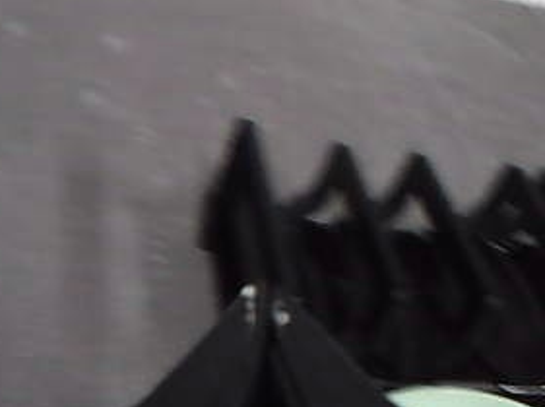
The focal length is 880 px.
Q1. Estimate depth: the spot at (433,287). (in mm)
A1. 420 millimetres

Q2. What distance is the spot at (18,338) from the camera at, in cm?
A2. 38.7 centimetres

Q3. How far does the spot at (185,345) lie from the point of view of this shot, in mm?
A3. 412 millimetres

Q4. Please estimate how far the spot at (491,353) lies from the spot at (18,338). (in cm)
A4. 22.2 centimetres

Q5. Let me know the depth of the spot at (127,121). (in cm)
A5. 52.6 centimetres

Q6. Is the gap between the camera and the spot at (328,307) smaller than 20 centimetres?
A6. no

